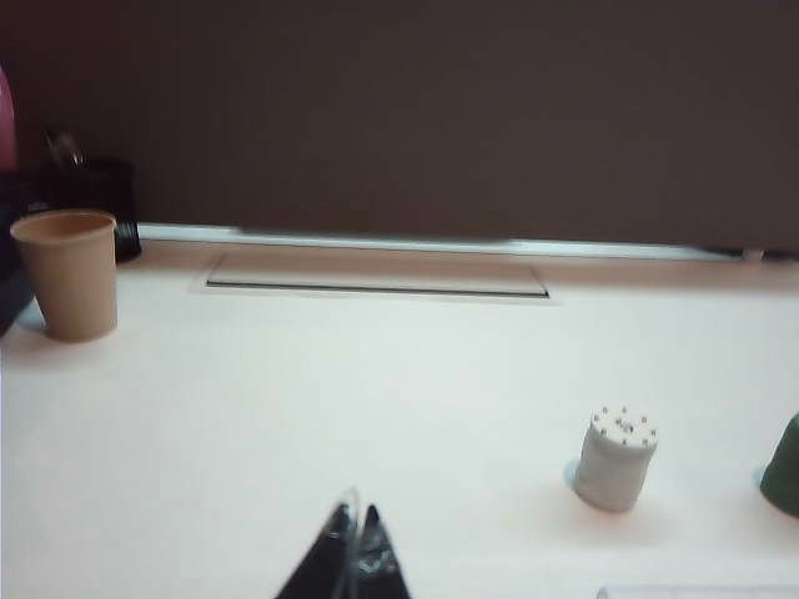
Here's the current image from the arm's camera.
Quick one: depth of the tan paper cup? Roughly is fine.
Somewhere near 45 cm.
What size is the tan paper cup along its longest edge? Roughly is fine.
About 11 cm, I think.
